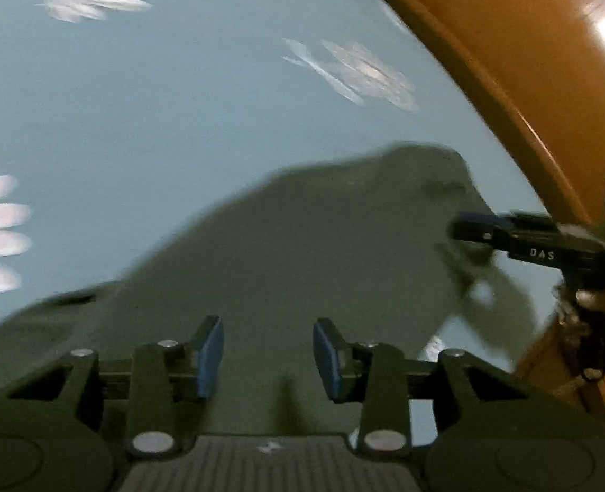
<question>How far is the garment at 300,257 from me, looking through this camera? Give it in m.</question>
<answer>About 0.29 m</answer>
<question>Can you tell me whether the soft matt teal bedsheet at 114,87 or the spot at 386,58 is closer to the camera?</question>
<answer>The soft matt teal bedsheet at 114,87</answer>
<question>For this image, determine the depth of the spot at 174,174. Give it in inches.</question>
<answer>About 11 in</answer>
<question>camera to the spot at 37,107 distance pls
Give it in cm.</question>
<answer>About 24 cm</answer>
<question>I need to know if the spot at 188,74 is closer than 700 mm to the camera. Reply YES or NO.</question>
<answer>YES</answer>
